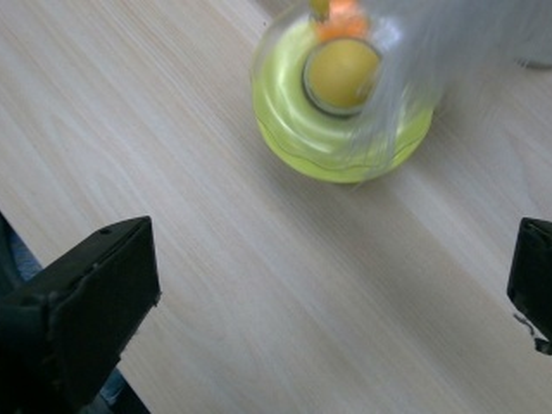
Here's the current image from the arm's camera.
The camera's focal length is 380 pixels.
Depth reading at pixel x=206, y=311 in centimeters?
about 21.9 cm
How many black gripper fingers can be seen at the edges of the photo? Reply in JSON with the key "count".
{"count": 2}
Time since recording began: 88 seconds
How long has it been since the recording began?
88 seconds
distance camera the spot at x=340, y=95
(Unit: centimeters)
about 15.6 cm
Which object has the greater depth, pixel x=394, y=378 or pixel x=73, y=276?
pixel x=394, y=378
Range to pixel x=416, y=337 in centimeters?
about 19.8 cm
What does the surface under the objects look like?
It is a flat, pale surface with a wood grain pattern.
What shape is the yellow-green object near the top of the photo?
It is round.
